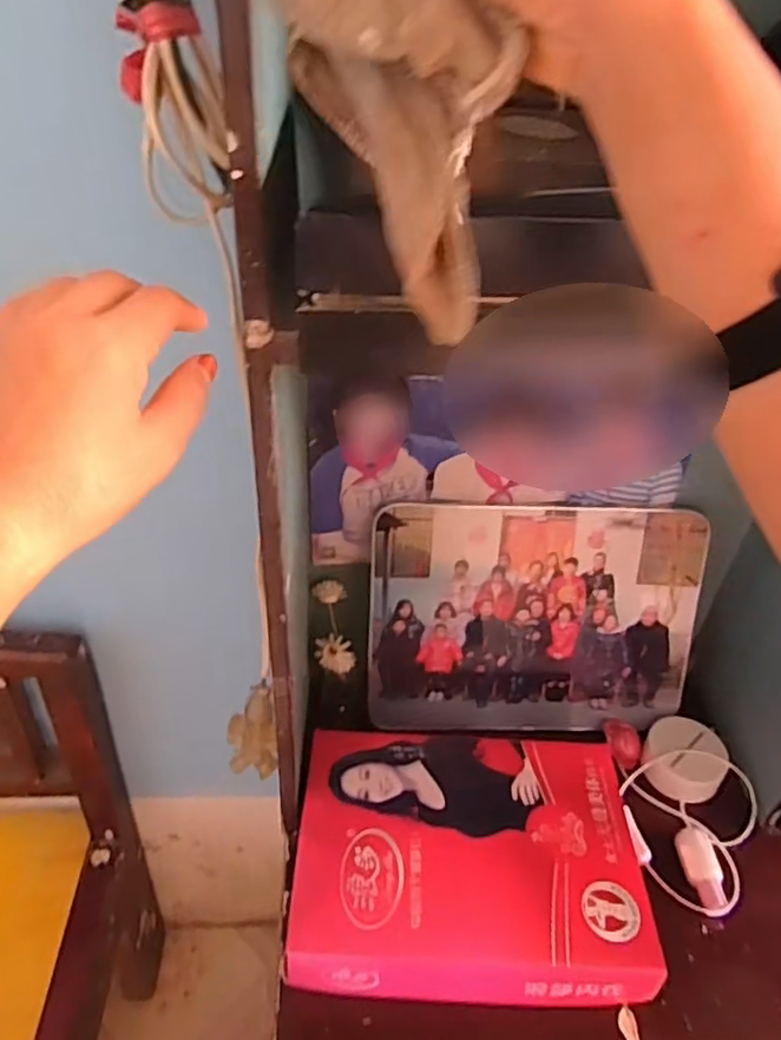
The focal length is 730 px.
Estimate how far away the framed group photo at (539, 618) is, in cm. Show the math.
Endpoints: (368, 616), (697, 616)
Real size ≈ 39.8 cm
Size in pixels = 697 − 368 = 329 px
Distance from the camera = focal length × real size ÷ size in pixels = 730 × 39.8 ÷ 329 = 88.3 cm
